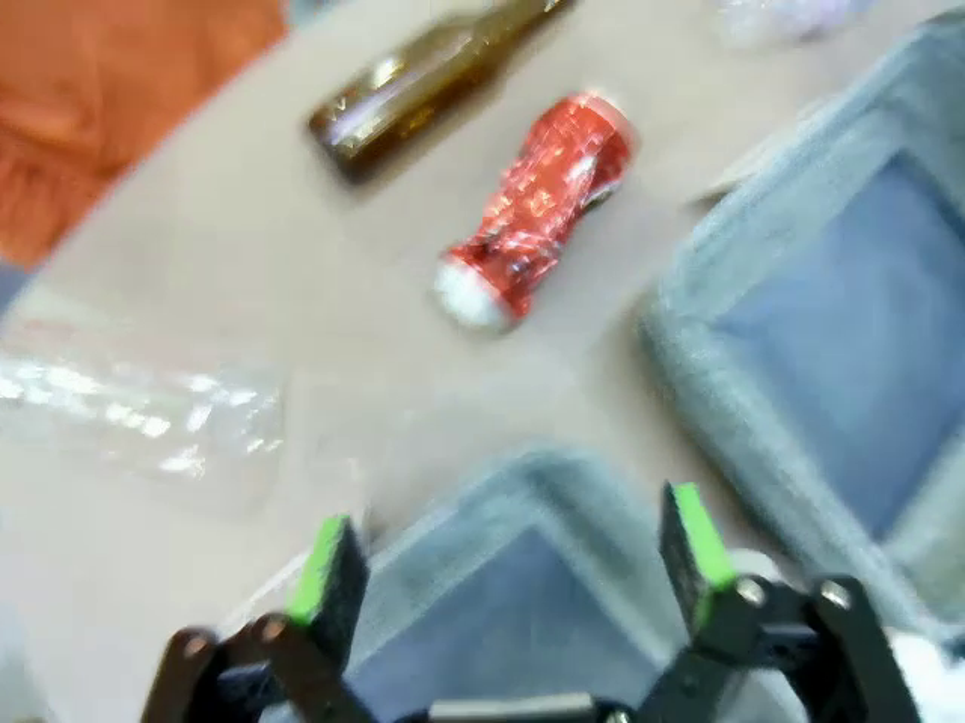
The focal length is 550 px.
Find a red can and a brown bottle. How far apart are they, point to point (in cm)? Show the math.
Red can: at (536, 205), depth ≈ 26.1 cm
Brown bottle: at (431, 68), depth ≈ 28.5 cm
Difference across the image ≈ 11.1 cm
Depth difference = 28.5 - 26.1 = 2.4 cm
Total distance = √(difference across the image² + depth difference²) = √(11.1² + 2.4²) = 11.4 cm
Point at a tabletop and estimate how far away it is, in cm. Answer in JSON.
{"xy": [272, 300], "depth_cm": 30.6}
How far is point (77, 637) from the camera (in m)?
0.27
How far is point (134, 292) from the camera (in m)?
0.31
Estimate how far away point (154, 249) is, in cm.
31.9
